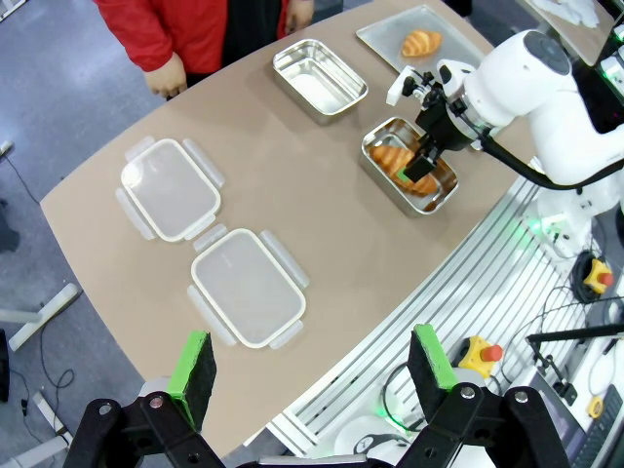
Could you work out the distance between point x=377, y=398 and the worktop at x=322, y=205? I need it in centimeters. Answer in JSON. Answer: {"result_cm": 42.3}
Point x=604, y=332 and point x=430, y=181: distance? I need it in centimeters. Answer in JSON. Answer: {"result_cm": 47.3}
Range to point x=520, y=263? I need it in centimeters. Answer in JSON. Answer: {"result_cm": 83.7}
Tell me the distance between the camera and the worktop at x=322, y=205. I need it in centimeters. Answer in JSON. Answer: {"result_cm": 63.8}
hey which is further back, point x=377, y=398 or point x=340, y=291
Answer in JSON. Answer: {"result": "point x=377, y=398"}
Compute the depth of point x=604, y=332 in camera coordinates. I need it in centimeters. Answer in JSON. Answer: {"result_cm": 49.7}
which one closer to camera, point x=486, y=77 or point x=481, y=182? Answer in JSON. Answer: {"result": "point x=486, y=77"}
